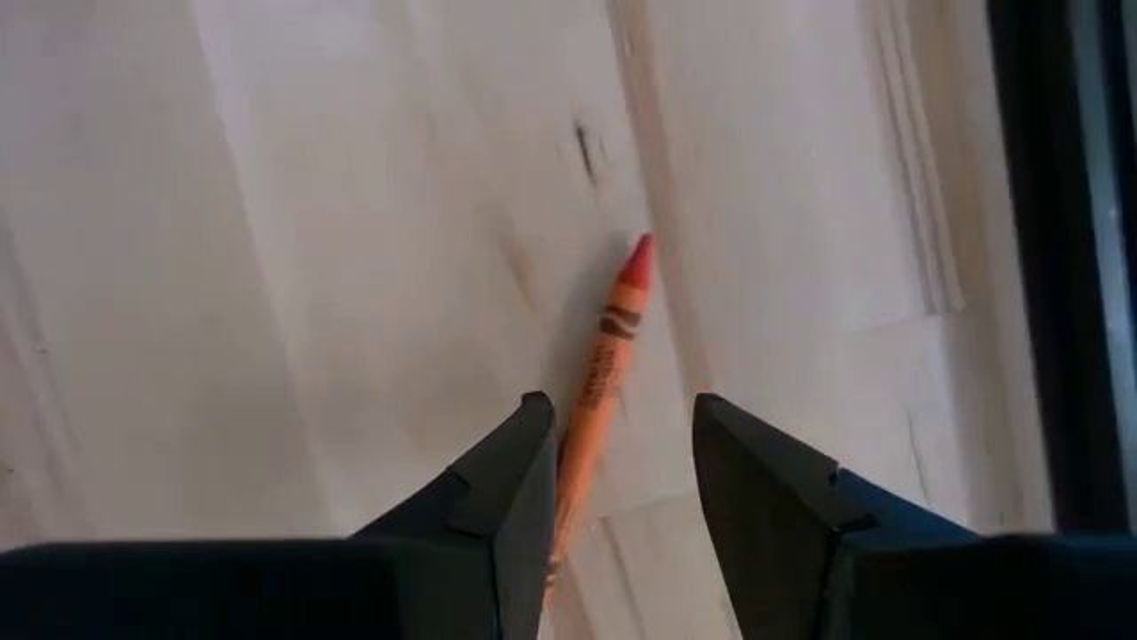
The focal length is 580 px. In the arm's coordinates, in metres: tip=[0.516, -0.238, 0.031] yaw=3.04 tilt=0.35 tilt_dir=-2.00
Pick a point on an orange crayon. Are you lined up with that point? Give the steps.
Orange crayon: pixel (606, 363)
Going straight down, the gripper lands at: (615, 399)
Error right in the picture ≈ -0.003 m
Error up in the picture ≈ 0.008 m
Picture right, in the arm's axes = (cos(yaw), sin(yaw)) = (cos(3.04), sin(3.04)) = (-0.995, 0.101)
Picture up, in the arm's axes = (-sin(yaw), cos(yaw)) = (-0.101, -0.995)
Move = error right × picture right + error up × picture up = -0.003 × (-0.995, 0.101) + 0.008 × (-0.101, -0.995) = (0.002, -0.008) m
Goal = tip + move = (0.516, -0.238) + (0.002, -0.008) = (0.518, -0.246) m
Length of the move = √(0.002² + (-0.008)²) = 0.008 m
Lined up (within 0.02 m)? 0.008 < 0.02, so yes
